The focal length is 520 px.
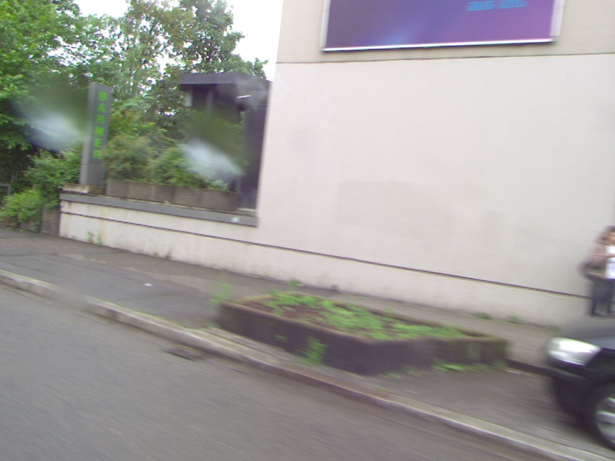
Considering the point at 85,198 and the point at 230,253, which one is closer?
the point at 230,253

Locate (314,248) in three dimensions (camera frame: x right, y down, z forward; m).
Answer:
(0.15, 0.32, 9.76)

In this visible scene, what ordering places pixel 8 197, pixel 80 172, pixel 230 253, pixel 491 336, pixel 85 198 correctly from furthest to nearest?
pixel 8 197, pixel 80 172, pixel 85 198, pixel 230 253, pixel 491 336

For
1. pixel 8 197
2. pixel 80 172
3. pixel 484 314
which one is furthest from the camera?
pixel 8 197

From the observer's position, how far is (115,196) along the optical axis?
12446 millimetres

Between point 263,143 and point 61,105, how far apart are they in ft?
33.4

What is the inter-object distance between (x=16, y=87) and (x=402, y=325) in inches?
605

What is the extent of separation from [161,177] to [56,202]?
361cm

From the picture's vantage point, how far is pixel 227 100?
13.8 m

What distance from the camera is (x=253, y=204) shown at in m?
11.2

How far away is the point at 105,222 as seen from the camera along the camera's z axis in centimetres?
1263

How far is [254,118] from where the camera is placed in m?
11.3

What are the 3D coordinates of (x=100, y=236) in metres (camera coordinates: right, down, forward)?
(-4.96, 0.14, 12.67)

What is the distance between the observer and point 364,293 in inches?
363

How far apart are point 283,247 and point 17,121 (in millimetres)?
11100

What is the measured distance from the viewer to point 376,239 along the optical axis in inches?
361

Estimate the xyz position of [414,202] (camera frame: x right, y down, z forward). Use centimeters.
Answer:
(183, -45, 881)

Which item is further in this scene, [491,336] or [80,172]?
[80,172]

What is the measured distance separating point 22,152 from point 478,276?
16.3m

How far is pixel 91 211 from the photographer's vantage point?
12.8 meters

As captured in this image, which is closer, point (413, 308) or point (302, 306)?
point (302, 306)

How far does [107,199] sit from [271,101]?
4.93 meters

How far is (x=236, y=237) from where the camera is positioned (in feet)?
34.9
